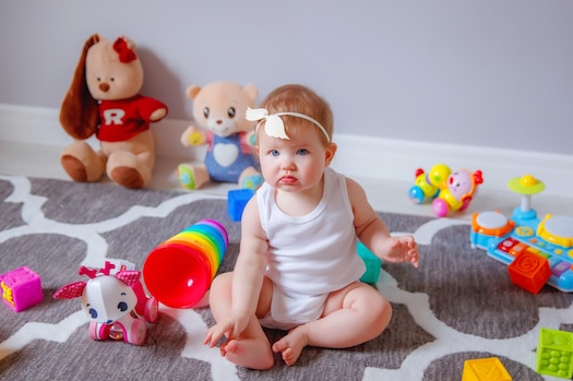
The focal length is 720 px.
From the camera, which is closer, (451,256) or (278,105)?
(278,105)

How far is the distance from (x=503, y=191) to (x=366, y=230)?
72cm

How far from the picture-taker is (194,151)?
2.17 m

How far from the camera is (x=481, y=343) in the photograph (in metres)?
1.33

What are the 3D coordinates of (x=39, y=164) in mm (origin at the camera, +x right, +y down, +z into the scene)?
(-725, -77, 2126)

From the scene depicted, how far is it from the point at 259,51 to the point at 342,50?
23cm

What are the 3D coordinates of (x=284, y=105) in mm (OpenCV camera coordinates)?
(-4, -147, 1234)

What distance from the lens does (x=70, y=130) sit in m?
2.05

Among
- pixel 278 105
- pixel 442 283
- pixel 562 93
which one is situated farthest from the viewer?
pixel 562 93

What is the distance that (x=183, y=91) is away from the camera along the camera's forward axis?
2100 mm

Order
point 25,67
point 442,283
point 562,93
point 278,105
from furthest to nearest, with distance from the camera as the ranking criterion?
1. point 25,67
2. point 562,93
3. point 442,283
4. point 278,105

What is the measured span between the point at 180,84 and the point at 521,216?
1.02 metres

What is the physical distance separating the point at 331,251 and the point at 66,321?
0.53 meters

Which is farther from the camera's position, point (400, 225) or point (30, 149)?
point (30, 149)

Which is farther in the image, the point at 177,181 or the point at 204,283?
the point at 177,181

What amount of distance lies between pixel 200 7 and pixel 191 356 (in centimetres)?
105

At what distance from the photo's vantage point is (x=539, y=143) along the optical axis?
1.92m

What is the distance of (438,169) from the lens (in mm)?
1874

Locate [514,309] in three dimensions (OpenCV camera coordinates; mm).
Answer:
(457, 238, 1431)

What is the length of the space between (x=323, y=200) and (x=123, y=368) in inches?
18.3

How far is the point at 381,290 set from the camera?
59.1 inches

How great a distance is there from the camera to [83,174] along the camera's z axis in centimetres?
199

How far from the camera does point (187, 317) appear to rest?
4.64ft
